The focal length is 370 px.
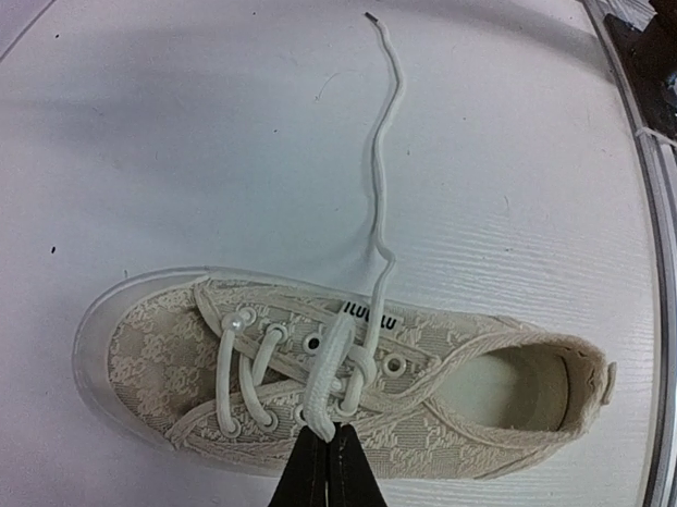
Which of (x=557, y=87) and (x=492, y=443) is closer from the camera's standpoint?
(x=492, y=443)

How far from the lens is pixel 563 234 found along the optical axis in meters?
0.225

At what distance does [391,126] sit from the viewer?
24.6cm

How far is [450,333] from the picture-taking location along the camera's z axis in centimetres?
13.4

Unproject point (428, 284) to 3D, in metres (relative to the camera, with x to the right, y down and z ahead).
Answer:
(0.051, 0.018, 0.208)

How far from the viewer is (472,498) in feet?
0.543

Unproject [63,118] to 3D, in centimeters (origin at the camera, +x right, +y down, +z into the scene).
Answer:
(-23.5, -11.5, 24.2)

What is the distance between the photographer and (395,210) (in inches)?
8.79

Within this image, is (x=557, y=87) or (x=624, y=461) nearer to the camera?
(x=624, y=461)

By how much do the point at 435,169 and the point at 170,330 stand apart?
0.186 m

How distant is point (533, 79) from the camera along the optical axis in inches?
10.94

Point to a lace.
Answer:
(332, 370)

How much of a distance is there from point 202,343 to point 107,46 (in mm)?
315

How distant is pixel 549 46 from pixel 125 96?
40.6 cm

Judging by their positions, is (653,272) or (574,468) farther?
(653,272)

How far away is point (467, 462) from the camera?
11.8cm

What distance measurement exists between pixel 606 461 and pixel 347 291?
0.680 ft

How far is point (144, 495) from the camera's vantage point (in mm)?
157
